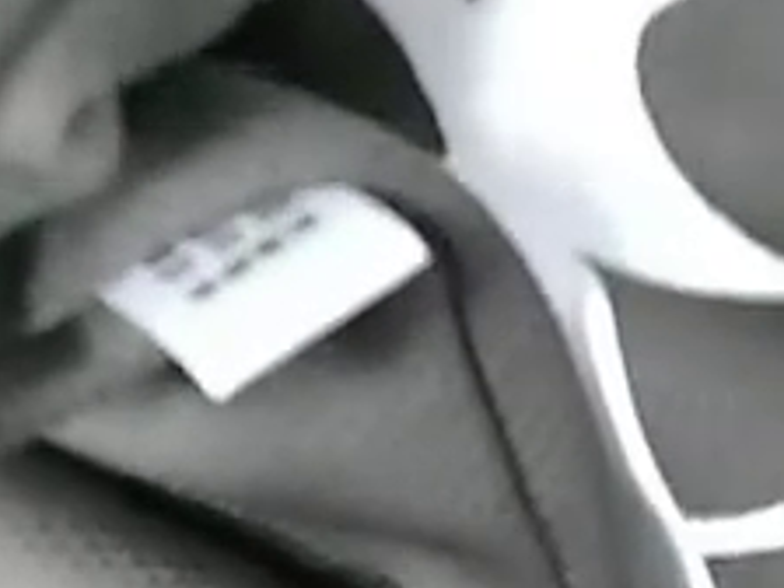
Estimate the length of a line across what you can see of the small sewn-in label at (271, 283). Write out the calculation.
Physical span ≈ 1.3 cm
Endpoints: (229, 217), (310, 344)
Span in the image = sqrt((310 - 229)^2 + (344 - 217)^2) = 151 px
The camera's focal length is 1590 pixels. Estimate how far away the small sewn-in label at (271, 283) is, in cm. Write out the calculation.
Depth = focal length * physical span / span in the image = 1590 * 1.3 / 151 = 13.7 cm
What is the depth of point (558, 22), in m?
0.111
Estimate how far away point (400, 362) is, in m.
0.148
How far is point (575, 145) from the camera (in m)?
0.114
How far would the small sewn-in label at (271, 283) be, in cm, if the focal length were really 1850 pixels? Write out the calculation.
Depth = focal length * physical span / span in the image = 1850 * 1.3 / 151 = 15.9 cm
